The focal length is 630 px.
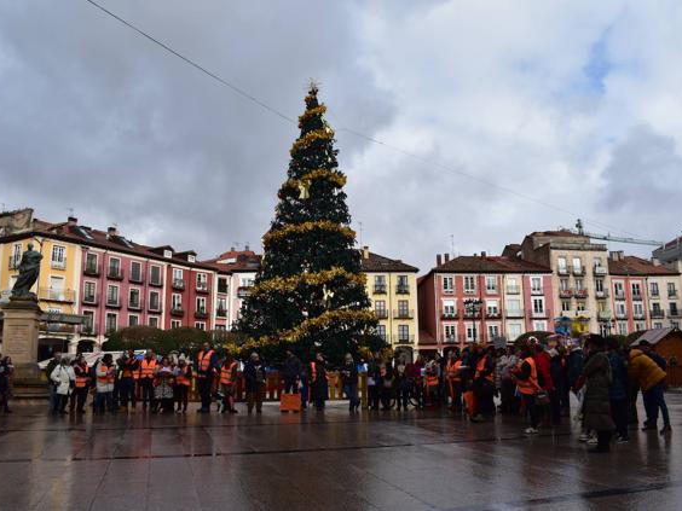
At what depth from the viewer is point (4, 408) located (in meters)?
17.4

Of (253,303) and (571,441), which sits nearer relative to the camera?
(571,441)

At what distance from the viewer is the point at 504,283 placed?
237ft

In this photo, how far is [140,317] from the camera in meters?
63.5

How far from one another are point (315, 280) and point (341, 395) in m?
4.78

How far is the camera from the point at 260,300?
2223 cm

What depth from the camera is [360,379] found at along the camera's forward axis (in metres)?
19.0

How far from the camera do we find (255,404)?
18.7 meters

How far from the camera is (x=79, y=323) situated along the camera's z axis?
179ft

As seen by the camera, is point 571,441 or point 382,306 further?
point 382,306

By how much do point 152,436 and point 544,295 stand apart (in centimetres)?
6698

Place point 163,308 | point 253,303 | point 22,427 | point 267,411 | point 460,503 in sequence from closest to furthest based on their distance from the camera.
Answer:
point 460,503
point 22,427
point 267,411
point 253,303
point 163,308

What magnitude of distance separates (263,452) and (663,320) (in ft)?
253

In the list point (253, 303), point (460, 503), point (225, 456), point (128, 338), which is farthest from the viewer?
point (128, 338)

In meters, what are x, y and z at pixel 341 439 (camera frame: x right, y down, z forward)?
(0.01, 3.08, 10.57)

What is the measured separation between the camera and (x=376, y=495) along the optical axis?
5959 mm

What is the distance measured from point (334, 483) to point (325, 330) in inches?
601

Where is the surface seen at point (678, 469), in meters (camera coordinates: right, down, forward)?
(3.89, 2.46, 7.17)

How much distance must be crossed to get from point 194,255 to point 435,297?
27.6m

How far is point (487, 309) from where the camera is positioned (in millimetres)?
70818

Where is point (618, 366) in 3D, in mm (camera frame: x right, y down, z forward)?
(4574, 1834, 10296)

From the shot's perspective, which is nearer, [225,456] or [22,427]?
[225,456]

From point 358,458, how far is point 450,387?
9.65 metres
